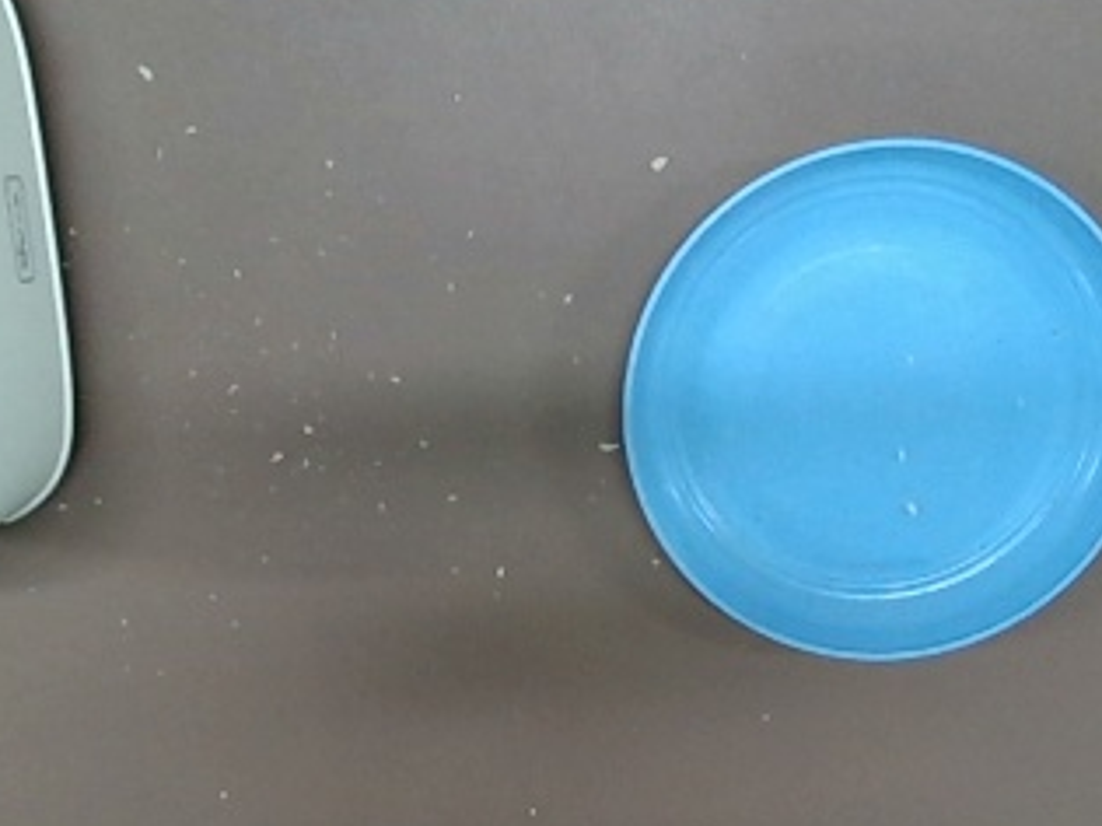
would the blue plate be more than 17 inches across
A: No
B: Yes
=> A
